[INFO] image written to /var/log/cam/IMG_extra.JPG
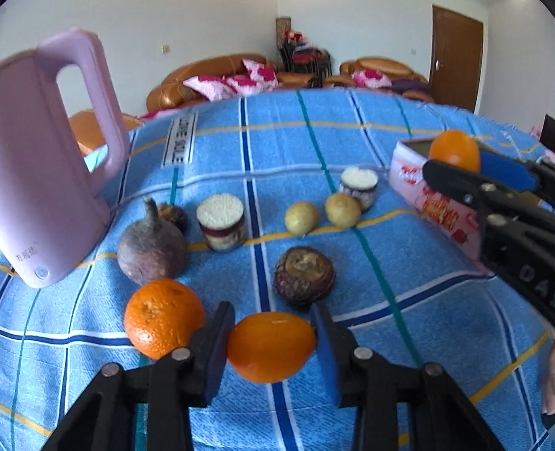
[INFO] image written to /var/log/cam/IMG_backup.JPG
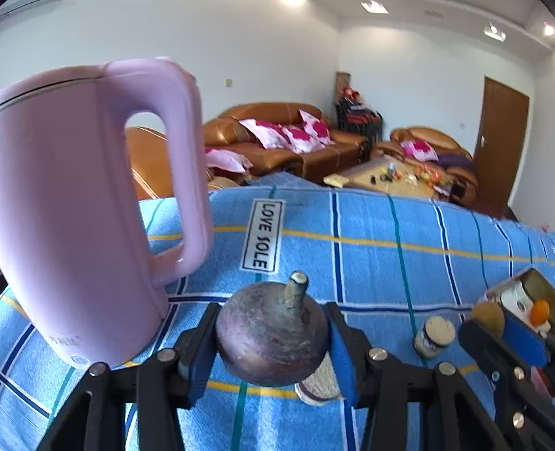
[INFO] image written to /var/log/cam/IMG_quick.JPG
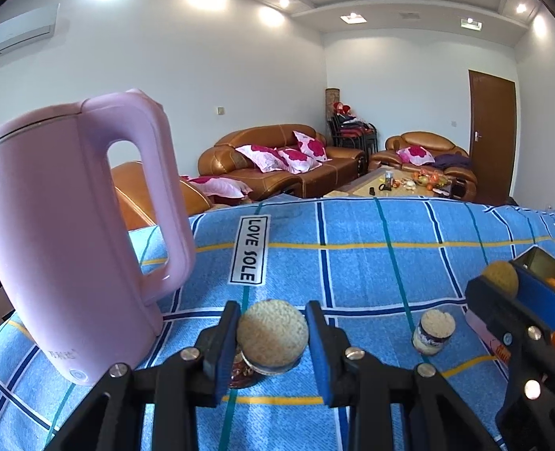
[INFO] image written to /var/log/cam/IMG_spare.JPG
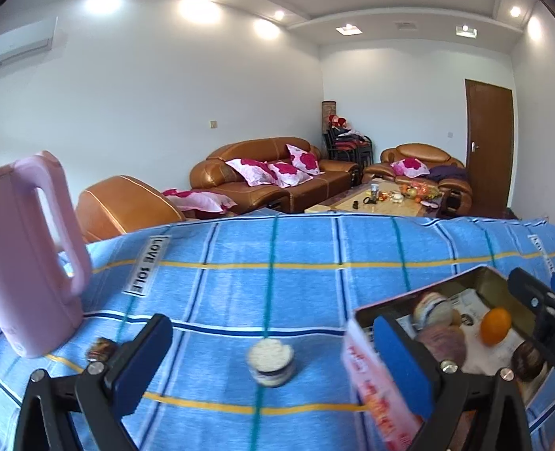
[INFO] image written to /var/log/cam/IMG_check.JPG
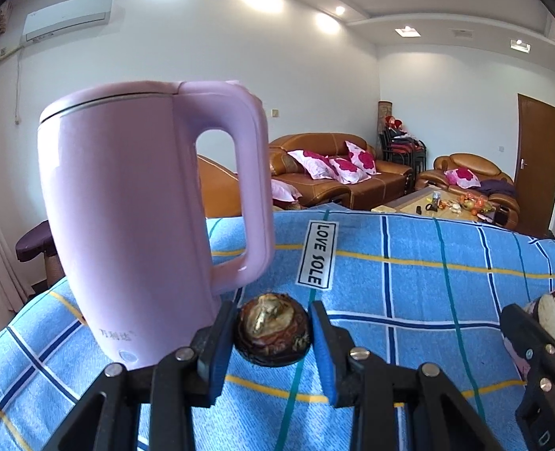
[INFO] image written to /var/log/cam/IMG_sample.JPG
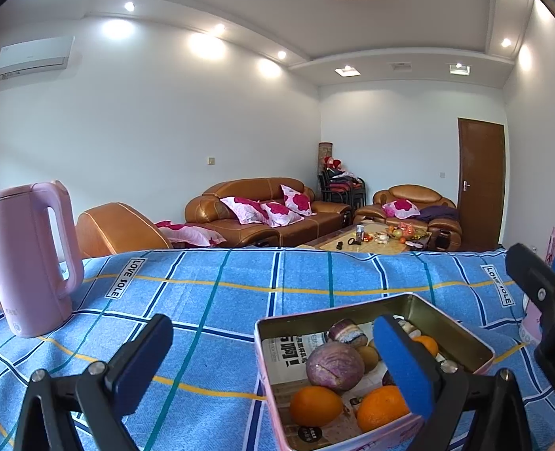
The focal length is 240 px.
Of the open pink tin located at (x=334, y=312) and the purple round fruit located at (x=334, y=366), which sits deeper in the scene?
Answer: the open pink tin
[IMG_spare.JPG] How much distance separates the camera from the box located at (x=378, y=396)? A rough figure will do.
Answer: 12 centimeters
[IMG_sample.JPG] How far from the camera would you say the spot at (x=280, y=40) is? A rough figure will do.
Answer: 271 centimeters
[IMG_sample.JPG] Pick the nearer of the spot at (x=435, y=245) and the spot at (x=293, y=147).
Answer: the spot at (x=435, y=245)
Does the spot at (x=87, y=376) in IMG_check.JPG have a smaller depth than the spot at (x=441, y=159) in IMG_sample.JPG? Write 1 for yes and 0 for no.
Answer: 1
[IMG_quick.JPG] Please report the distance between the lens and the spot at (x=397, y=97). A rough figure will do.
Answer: 332 centimeters
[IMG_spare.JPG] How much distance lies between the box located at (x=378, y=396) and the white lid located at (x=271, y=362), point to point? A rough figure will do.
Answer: 8 centimeters
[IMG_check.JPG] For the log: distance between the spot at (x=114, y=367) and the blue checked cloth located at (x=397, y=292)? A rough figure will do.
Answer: 24 centimeters
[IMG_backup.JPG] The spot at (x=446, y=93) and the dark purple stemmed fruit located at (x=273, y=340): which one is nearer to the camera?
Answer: the dark purple stemmed fruit located at (x=273, y=340)
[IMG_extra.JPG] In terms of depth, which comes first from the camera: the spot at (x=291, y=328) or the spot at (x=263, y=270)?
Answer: the spot at (x=291, y=328)
